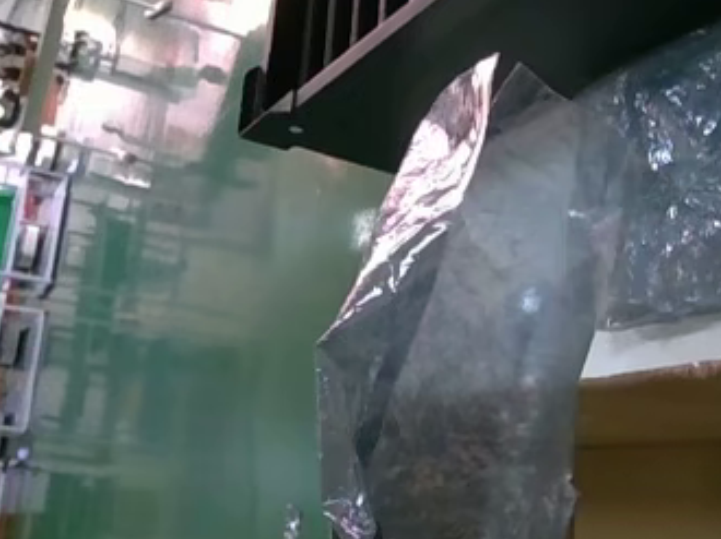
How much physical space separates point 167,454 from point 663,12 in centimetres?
363.4

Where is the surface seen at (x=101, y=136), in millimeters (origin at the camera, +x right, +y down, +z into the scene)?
(-1949, -1003, 6346)

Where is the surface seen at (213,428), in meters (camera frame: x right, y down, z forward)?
(-0.587, 0.631, 3.409)

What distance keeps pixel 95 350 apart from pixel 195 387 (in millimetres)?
1883

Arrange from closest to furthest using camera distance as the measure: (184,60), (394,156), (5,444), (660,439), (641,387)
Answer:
1. (641,387)
2. (660,439)
3. (394,156)
4. (184,60)
5. (5,444)

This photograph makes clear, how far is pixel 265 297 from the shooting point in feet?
10.524

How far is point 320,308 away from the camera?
2.794 m

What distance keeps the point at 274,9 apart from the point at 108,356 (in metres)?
4.628

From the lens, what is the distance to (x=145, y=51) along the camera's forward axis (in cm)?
566.1

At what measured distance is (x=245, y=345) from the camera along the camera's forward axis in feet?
10.793

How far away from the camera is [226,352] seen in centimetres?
346.7

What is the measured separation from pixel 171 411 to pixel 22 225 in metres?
3.465

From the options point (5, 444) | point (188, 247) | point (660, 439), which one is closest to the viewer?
point (660, 439)

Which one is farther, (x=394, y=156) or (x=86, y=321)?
(x=86, y=321)

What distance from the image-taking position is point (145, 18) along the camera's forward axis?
5.784m

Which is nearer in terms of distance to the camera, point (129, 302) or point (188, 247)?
point (188, 247)

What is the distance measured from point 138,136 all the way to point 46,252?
5.938ft

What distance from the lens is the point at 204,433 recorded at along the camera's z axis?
3501 millimetres

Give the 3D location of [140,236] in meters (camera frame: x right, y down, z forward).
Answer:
(-1.275, -0.191, 4.930)

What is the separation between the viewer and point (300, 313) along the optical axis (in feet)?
9.597

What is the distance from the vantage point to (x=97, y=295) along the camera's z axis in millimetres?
5604

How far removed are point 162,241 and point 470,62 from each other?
13.740ft

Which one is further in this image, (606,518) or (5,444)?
(5,444)
